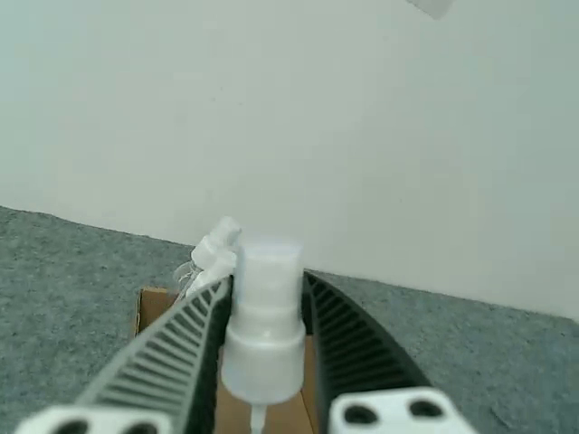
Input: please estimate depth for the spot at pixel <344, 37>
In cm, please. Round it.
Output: 41 cm, roughly.
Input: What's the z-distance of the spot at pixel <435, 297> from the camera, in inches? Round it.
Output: 23 in.
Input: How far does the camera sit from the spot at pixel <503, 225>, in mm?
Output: Estimated at 570 mm.
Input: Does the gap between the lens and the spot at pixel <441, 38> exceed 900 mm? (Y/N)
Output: N
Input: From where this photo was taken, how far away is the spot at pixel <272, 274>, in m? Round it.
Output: The depth is 0.12 m.
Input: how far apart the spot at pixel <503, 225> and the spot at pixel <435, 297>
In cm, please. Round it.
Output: Roughly 14 cm.
